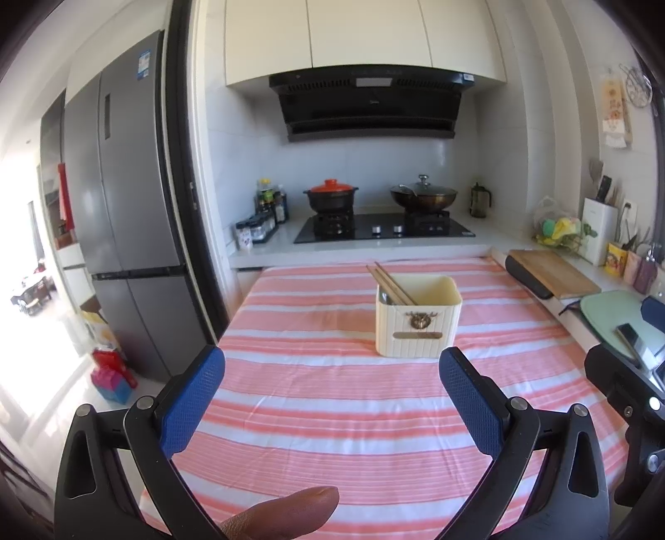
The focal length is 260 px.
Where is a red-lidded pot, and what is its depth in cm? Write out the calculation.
Location: (328, 197)
Edges: (308, 196), (354, 194)
Size in pixels = sqrt((354 - 308)^2 + (196 - 194)^2) = 46 px
Actual size: about 20.1 cm
Depth = focal length * actual size / size in pixels = 260 * 20.1 / 46 = 113.6 cm
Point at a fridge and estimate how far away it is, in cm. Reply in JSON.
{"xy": [132, 246], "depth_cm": 88.0}
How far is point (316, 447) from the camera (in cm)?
31.8
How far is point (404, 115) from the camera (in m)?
1.037
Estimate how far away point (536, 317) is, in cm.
50.8
